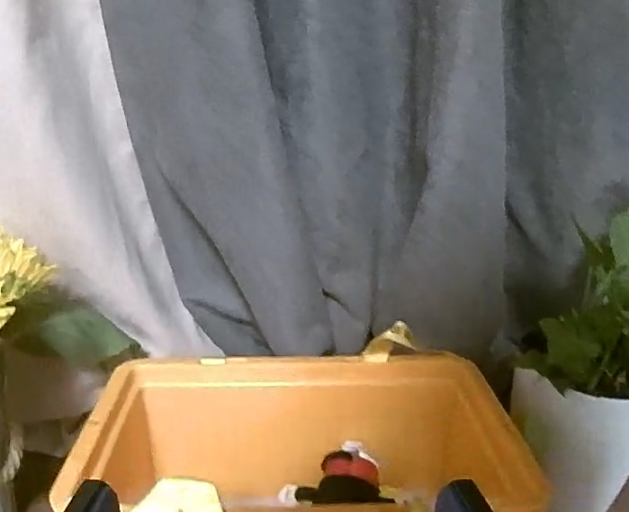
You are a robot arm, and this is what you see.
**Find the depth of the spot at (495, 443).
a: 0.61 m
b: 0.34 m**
b: 0.34 m

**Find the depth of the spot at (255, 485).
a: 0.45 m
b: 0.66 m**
a: 0.45 m

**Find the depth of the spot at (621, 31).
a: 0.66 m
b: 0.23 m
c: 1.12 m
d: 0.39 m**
d: 0.39 m

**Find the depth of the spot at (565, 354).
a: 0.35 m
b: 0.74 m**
a: 0.35 m

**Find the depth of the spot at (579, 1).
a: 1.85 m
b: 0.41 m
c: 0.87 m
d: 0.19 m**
b: 0.41 m

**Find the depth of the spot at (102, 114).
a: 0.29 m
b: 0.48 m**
b: 0.48 m

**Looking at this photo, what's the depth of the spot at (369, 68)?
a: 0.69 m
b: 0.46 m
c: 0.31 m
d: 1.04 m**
b: 0.46 m

